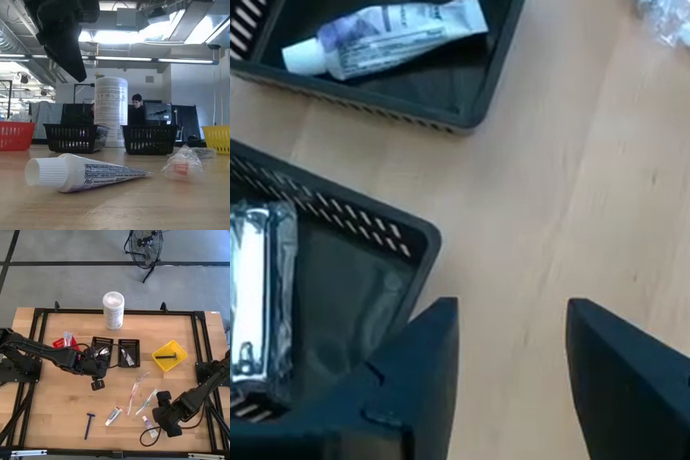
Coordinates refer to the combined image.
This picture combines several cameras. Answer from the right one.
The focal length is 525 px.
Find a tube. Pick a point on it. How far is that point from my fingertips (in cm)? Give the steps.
Where the fingertips would meet: pixel (510, 321), depth ≈ 11.0 cm
Tube: pixel (377, 39), depth ≈ 25.1 cm
Ahead = object depth - fingertip depth = 25.1 - 11.0 = 14.1 cm
Right of the fingertips ≈ -5.1 cm
Down from the fingertips ≈ -11.1 cm
Straight-line distance = √(ahead² + right² + down²) = √(14.1² + (-5.1)² + (-11.1)²) = 18.7 cm
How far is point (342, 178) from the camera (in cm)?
25.9
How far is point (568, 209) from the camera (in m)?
0.241
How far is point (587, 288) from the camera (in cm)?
23.3
